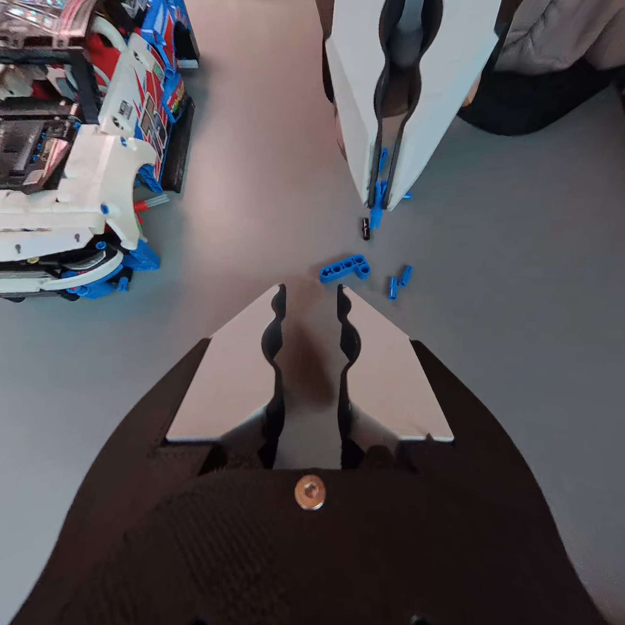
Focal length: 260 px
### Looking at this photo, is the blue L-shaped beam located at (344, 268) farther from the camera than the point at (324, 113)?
No

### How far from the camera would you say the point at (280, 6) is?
0.283m

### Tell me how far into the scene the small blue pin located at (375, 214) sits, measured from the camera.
0.116m

